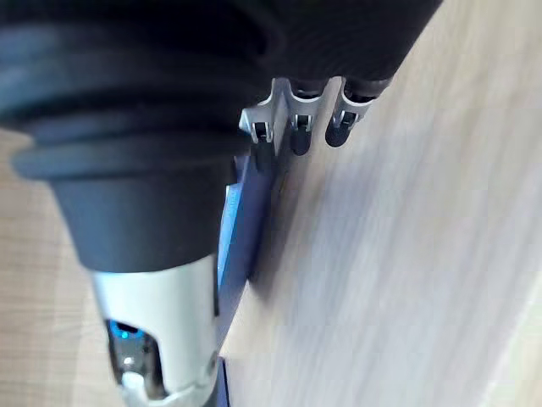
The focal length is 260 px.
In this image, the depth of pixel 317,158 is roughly 237 millimeters.
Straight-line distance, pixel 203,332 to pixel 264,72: 79 millimeters.
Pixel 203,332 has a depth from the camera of 83 millimeters.
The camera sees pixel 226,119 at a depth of 61 millimeters.
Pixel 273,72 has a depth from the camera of 65 millimeters.
